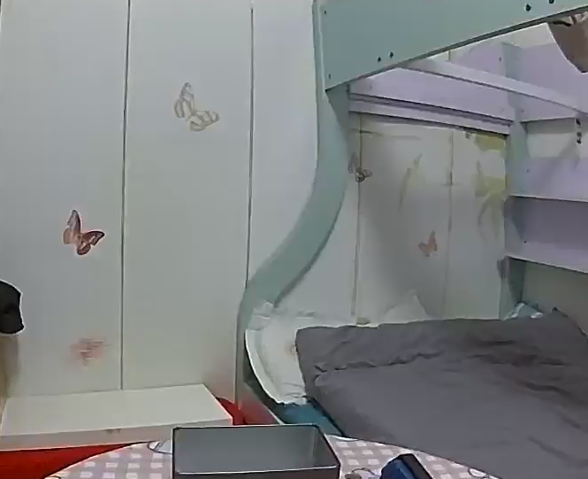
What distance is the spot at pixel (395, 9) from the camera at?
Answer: The distance from the camera to the spot at pixel (395, 9) is 134.8 centimeters.
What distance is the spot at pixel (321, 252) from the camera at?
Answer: The distance from the camera to the spot at pixel (321, 252) is 182.9 centimeters.
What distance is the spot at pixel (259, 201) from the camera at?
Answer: The distance from the camera to the spot at pixel (259, 201) is 174.1 centimeters.
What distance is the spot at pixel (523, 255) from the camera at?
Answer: The distance from the camera to the spot at pixel (523, 255) is 207.6 centimeters.
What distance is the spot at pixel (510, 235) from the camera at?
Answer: The distance from the camera to the spot at pixel (510, 235) is 215.8 centimeters.
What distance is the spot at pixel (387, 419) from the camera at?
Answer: The distance from the camera to the spot at pixel (387, 419) is 118.8 centimeters.
